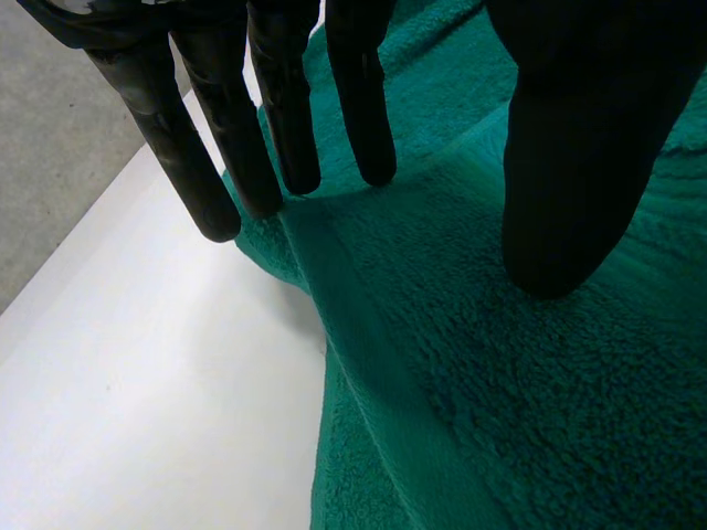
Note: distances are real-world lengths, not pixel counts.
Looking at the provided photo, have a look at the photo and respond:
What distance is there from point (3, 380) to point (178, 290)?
0.741ft

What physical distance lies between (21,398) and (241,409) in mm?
241

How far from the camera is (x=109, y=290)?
0.360m

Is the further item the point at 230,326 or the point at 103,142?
the point at 103,142

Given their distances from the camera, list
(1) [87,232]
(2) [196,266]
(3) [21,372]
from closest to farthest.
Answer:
1. (2) [196,266]
2. (3) [21,372]
3. (1) [87,232]

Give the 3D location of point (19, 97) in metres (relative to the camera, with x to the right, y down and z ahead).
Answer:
(-0.381, -0.195, 0.489)

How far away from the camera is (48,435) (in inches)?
11.13

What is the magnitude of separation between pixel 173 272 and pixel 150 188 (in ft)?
0.594

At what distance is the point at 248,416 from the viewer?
214 millimetres

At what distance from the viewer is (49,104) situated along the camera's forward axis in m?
0.506

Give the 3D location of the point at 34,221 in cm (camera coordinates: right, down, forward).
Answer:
(-39.2, -5.8, 52.6)

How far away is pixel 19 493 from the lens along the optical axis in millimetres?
261

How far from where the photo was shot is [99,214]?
50.6 centimetres

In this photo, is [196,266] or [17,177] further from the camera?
[17,177]

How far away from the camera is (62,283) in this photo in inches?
17.54

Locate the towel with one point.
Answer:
(498,377)

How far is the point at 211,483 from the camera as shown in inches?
7.97

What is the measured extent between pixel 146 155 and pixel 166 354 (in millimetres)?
360
